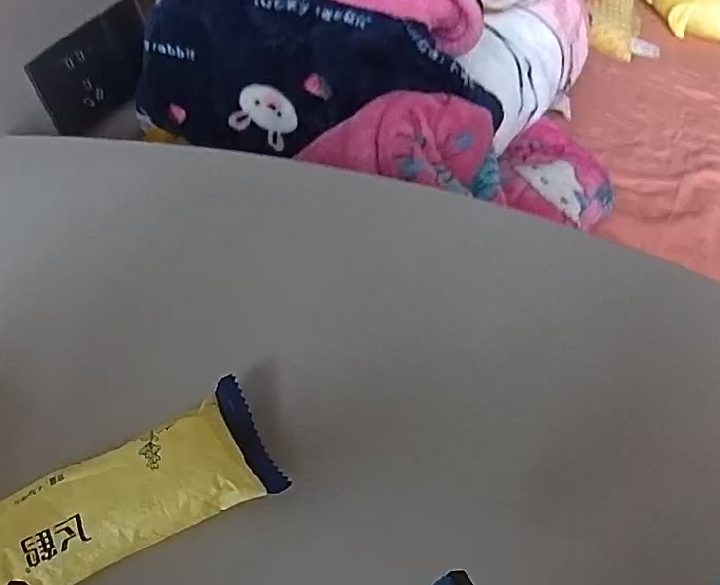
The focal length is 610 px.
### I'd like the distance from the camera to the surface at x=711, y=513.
164 mm

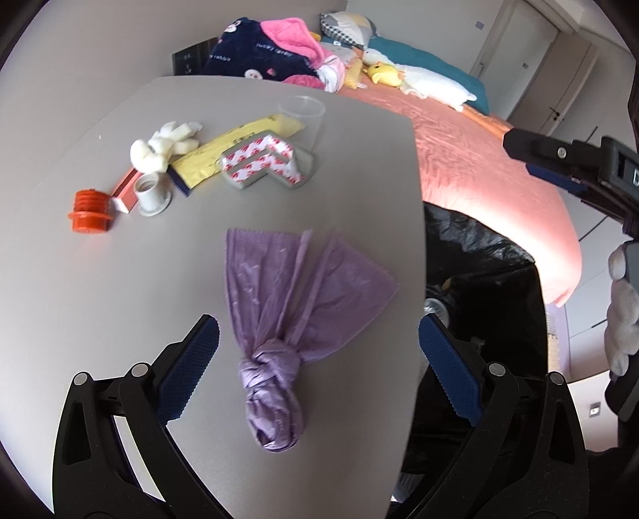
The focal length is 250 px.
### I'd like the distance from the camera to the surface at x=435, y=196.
786 mm

